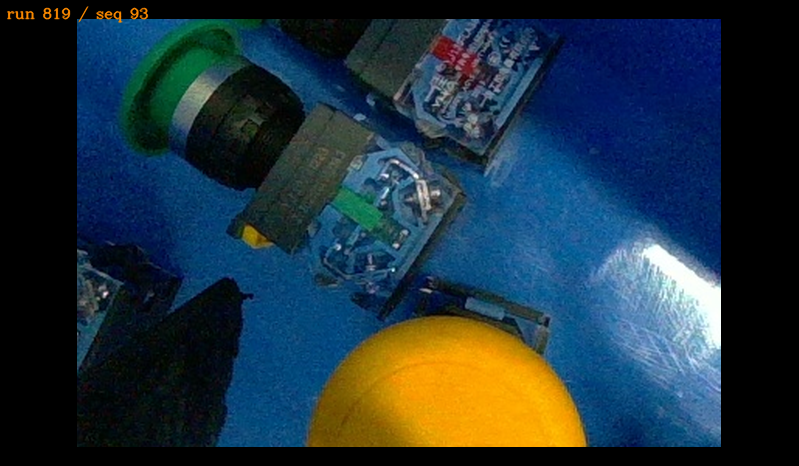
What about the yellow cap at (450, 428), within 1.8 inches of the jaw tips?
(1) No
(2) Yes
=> 2
